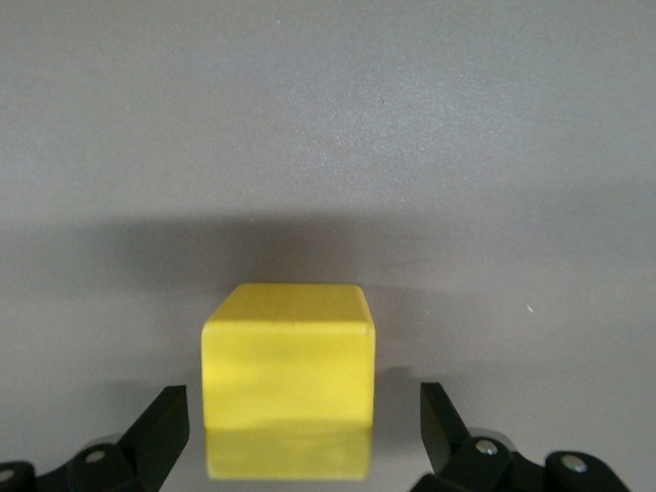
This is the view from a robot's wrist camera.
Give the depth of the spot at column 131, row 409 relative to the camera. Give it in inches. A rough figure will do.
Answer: 7 in
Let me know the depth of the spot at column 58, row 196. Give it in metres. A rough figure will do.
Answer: 0.15 m
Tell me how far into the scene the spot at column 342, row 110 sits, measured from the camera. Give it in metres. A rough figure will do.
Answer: 0.15 m
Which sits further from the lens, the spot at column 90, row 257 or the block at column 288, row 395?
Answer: the spot at column 90, row 257
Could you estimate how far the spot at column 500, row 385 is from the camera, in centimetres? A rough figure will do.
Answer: 17 cm
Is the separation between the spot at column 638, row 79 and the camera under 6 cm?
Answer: no
